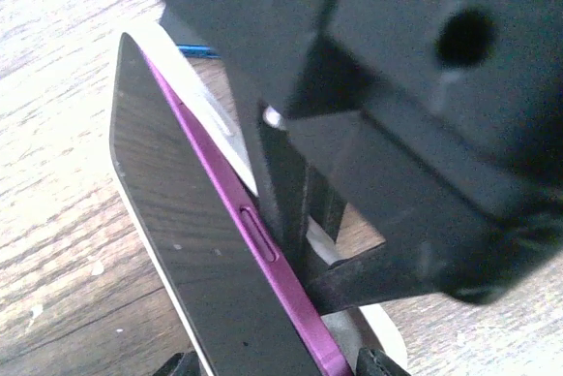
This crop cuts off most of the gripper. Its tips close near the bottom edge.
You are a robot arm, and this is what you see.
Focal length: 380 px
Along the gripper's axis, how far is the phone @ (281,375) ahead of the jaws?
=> Still 0.6 centimetres.
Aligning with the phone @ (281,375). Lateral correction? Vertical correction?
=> 0.1 centimetres to the right and 0.6 centimetres down in the gripper's own frame.
